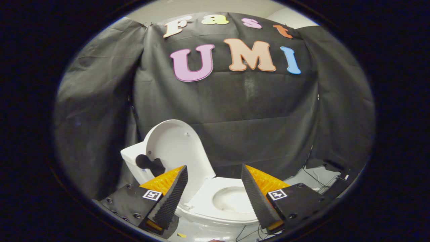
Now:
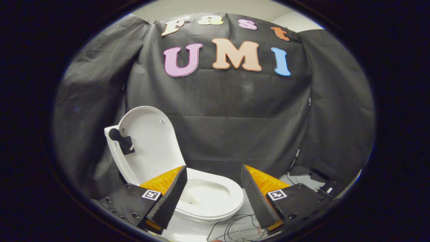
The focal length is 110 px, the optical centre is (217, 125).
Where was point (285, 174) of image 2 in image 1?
[302, 167]
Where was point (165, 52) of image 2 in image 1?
[172, 55]
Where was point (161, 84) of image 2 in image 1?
[173, 91]
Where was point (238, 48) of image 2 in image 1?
[251, 48]
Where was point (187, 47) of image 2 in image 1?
[197, 48]
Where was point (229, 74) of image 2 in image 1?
[246, 76]
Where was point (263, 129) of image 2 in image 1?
[282, 128]
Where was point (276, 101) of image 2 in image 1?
[291, 99]
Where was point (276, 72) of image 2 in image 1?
[288, 71]
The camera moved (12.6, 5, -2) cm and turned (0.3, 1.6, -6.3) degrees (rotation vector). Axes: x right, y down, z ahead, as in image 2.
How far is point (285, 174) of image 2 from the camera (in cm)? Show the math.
Same point in image 1: (302, 167)
Lens distortion: too large to triangulate
Depth ~ 90.4 cm
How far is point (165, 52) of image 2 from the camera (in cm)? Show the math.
Same point in image 1: (172, 55)
Lens distortion: too large to triangulate
Depth ~ 59.5 cm
